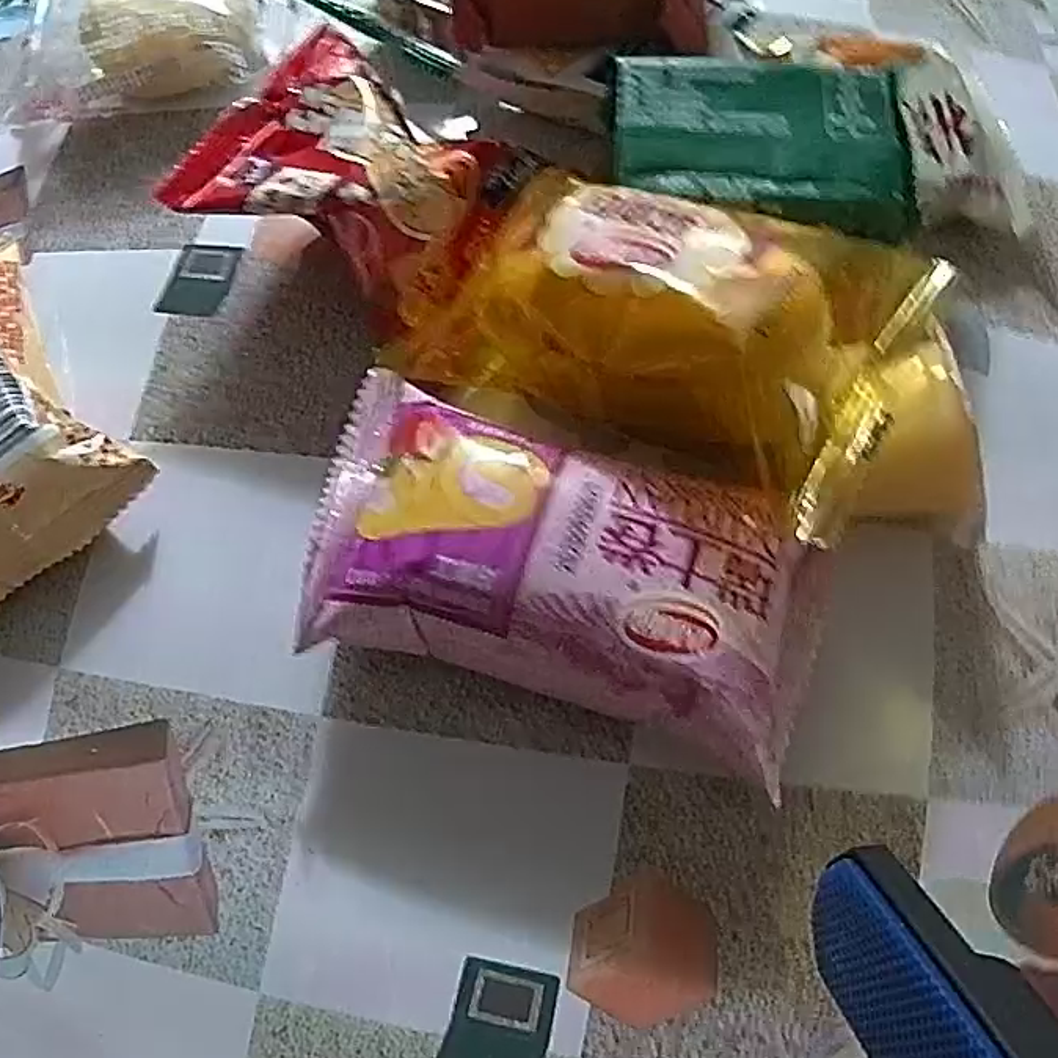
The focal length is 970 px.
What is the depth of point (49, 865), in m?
0.202
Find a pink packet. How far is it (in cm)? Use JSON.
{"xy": [562, 597], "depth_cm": 16.9}
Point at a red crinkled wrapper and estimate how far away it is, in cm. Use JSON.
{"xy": [328, 159], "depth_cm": 21.0}
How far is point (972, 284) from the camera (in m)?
0.215
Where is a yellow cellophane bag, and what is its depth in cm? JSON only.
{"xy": [655, 299], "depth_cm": 16.6}
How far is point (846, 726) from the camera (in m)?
0.186
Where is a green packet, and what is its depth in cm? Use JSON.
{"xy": [766, 149], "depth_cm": 19.5}
